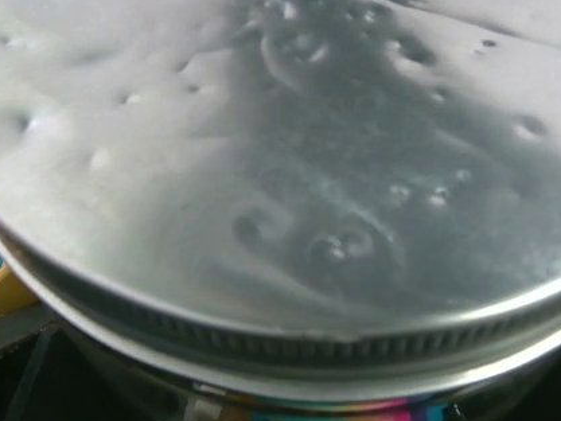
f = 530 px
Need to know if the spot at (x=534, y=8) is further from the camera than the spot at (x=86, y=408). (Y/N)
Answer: N
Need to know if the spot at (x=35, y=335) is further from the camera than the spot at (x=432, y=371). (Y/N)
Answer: Y
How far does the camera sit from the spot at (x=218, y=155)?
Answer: 4.7 cm
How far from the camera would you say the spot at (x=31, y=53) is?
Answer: 5.5 cm
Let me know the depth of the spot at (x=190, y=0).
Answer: 6.0 cm
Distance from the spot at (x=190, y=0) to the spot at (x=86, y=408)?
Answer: 7.9 cm
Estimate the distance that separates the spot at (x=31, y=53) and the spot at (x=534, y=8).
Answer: 5.6 cm
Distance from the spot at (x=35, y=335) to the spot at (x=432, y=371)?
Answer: 6.9 cm
